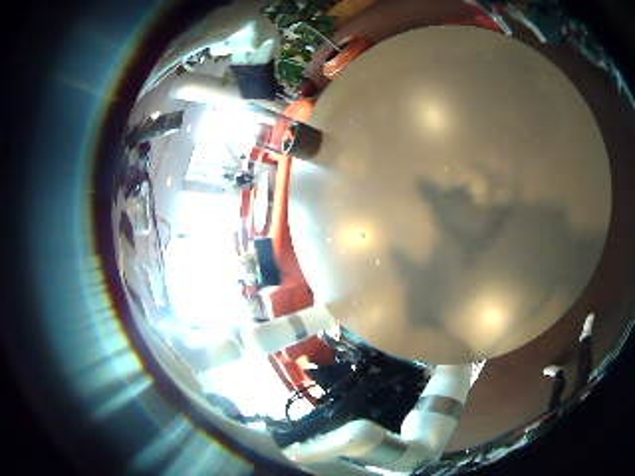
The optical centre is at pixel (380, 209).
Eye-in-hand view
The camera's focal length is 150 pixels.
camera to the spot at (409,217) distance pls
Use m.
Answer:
Approx. 0.250 m.
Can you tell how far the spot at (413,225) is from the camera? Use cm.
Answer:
Approx. 24.6 cm.
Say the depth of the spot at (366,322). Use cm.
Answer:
Approx. 28.6 cm.
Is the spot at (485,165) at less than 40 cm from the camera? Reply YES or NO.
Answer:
YES.
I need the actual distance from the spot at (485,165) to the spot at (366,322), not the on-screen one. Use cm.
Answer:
Approx. 38.5 cm.
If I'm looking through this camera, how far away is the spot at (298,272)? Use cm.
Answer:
Approx. 103.4 cm.
